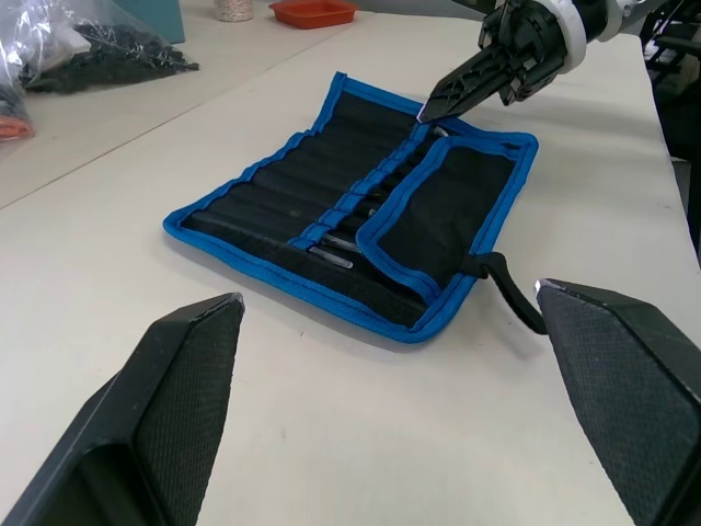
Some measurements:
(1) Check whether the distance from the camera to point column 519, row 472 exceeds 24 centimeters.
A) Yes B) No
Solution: B
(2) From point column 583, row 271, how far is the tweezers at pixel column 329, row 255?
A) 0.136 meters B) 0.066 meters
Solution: A
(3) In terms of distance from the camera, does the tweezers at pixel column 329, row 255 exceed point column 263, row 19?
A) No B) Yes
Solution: A
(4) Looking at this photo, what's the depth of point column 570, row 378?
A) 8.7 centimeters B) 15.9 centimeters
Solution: A
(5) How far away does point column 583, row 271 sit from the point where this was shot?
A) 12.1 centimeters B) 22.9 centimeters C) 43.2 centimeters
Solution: B
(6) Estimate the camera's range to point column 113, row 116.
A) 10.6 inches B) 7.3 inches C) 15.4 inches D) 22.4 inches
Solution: C
